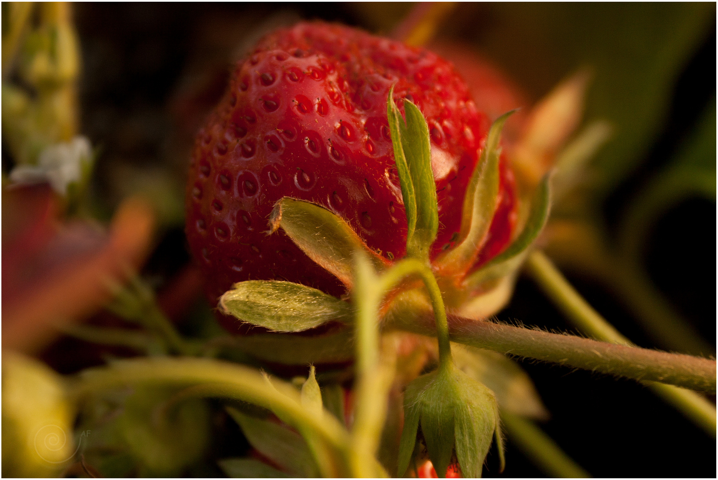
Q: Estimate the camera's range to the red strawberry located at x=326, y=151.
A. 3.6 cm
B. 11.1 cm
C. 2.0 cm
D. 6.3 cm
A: D.
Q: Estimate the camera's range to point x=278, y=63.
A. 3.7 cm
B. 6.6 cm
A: B.
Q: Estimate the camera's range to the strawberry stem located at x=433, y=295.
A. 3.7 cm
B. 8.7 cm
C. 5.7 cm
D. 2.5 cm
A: C.
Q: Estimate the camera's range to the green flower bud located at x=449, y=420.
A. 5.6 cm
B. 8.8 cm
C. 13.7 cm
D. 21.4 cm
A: A.
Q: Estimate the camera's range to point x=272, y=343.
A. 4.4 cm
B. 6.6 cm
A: B.
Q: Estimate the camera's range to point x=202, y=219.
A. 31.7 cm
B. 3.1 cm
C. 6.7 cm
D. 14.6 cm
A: C.
